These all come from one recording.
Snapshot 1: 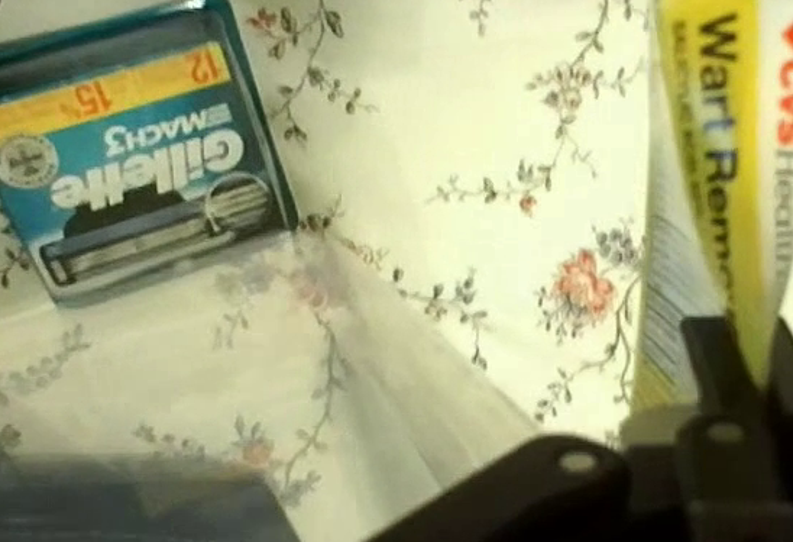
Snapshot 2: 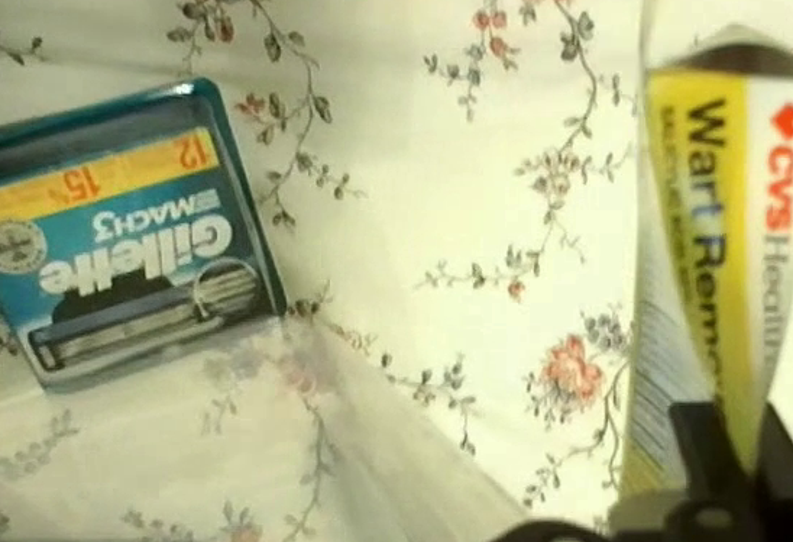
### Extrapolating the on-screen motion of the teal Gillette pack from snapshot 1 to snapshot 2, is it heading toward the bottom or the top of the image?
The bottom.

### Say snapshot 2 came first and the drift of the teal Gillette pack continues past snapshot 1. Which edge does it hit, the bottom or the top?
The top.

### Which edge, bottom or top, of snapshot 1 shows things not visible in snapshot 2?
Bottom.

